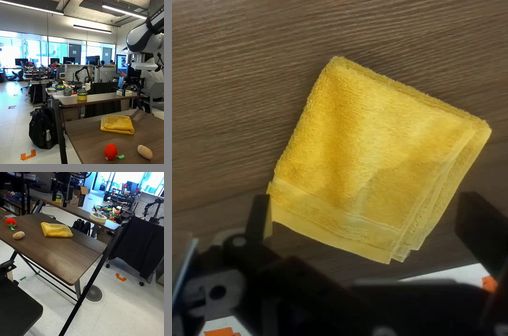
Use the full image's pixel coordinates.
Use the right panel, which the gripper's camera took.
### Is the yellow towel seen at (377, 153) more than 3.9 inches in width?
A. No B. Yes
B.

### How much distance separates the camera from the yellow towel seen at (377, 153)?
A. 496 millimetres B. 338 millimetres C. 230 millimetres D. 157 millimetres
B.

